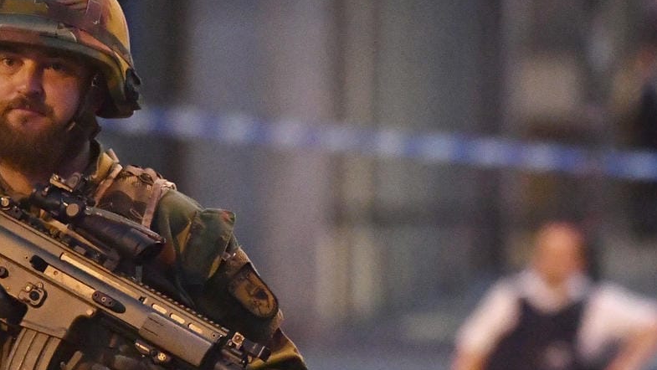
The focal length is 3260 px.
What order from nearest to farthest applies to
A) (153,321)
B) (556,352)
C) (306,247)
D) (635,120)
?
(153,321), (556,352), (306,247), (635,120)

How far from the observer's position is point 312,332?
24.8 m

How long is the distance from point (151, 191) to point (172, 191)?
93 mm

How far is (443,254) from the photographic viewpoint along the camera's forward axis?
94.8ft

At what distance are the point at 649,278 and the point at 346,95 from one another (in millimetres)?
5086

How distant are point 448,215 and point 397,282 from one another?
0.77 m

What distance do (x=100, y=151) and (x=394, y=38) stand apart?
23.5 metres

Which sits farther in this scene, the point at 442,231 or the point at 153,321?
the point at 442,231

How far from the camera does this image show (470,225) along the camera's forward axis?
90.7 ft

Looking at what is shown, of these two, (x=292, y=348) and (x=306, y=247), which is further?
(x=306, y=247)

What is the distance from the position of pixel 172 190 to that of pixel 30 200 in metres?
0.29

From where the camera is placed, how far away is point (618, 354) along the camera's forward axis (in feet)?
42.1

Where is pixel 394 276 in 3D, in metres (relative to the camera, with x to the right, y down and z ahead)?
(0.55, 0.76, 27.07)

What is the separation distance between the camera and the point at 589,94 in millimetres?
30237

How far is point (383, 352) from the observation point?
25.0 meters

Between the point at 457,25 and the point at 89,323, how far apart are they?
26872 mm

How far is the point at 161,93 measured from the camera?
2525 cm

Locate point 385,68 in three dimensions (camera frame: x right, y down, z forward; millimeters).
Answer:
(488, -1001, 27961)

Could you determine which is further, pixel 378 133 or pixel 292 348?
pixel 378 133

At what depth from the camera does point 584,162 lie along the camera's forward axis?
2607 cm

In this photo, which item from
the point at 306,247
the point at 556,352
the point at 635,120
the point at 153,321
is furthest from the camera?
the point at 635,120

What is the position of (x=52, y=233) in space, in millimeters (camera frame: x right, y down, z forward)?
(-409, 72, 4853)

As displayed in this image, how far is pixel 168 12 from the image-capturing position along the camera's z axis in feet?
82.8
